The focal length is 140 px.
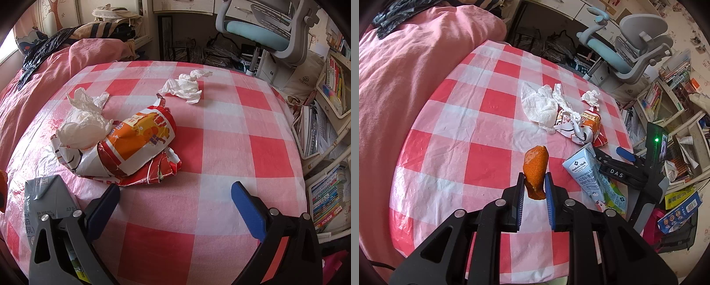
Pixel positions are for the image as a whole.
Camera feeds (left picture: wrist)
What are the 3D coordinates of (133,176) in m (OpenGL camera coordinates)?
(-0.037, -0.025, -0.112)

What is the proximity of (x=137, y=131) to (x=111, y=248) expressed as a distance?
10.8 cm

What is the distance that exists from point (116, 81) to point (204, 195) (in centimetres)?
24.1

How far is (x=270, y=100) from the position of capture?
18.1 cm

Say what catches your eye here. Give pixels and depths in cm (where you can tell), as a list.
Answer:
- light blue milk carton (44, 197)
- crumpled orange snack wrapper (136, 140): 11.6 cm

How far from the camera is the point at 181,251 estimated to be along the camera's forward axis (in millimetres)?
81

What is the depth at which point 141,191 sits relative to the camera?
11.0cm

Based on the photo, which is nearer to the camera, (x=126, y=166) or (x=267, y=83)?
(x=126, y=166)

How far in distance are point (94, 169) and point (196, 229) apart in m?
0.098

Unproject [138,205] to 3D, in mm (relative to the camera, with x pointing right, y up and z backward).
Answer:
(-31, -49, -103)

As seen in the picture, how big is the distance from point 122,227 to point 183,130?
115 mm

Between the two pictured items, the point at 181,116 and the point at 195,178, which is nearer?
the point at 195,178

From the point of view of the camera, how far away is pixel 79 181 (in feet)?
0.369

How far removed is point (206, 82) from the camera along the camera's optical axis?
0.205 m

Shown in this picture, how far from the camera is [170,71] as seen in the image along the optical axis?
22.9 centimetres

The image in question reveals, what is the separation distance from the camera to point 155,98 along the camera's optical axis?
0.180 m

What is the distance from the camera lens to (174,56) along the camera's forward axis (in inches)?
40.17

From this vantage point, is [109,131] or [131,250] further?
[109,131]
